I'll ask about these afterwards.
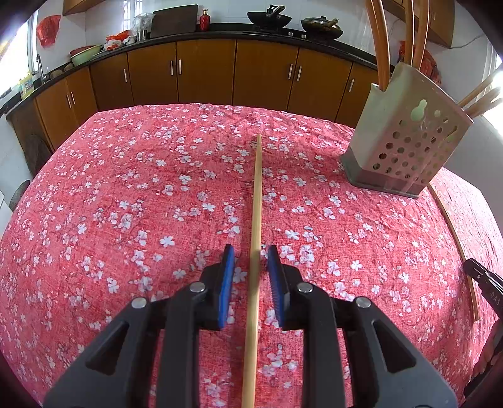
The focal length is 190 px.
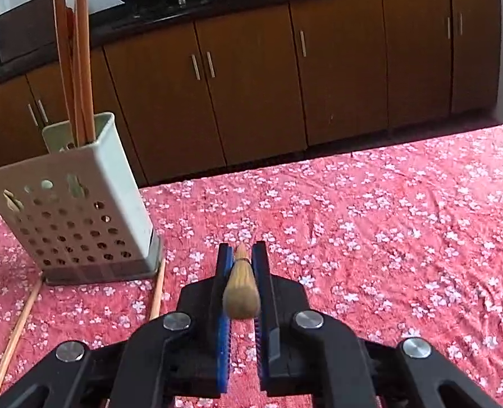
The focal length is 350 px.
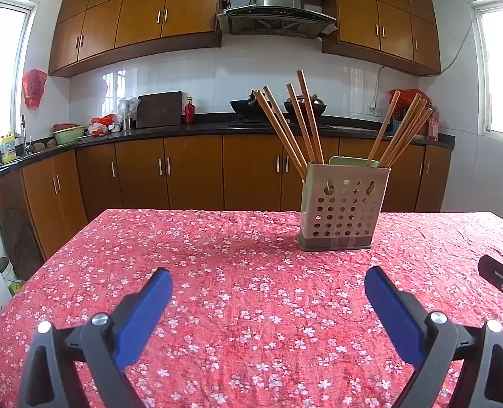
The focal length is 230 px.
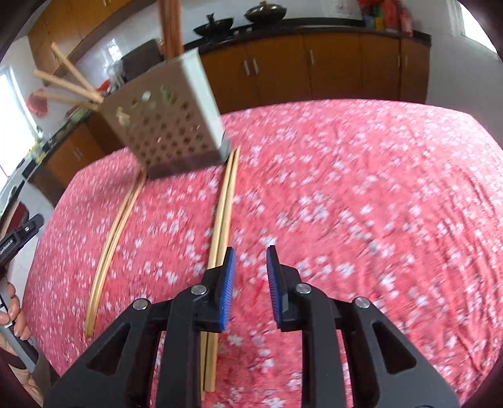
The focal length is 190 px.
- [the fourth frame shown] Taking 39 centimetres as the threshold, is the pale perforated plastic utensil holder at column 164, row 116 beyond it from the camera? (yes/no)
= no
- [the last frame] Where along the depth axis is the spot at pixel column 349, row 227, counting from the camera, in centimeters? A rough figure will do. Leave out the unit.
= 15
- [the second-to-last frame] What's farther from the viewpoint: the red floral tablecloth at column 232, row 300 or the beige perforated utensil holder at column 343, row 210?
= beige perforated utensil holder
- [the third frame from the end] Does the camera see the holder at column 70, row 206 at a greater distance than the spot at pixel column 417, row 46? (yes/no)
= no
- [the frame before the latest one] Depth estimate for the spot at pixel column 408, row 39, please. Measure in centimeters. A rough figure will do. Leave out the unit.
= 130
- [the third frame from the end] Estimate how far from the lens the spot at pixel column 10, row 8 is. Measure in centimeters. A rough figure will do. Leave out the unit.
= 142
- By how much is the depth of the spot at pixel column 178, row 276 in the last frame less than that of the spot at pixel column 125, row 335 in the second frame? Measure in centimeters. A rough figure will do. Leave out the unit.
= 10
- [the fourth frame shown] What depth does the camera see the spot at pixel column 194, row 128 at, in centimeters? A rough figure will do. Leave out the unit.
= 21
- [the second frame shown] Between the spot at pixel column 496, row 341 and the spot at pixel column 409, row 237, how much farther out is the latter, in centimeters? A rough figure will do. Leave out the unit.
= 11
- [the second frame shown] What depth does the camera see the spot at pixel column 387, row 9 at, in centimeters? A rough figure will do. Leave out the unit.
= 122
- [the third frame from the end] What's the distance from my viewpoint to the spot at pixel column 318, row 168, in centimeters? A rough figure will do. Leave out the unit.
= 41
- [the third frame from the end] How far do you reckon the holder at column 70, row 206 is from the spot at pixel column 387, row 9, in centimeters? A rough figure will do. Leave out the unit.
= 146
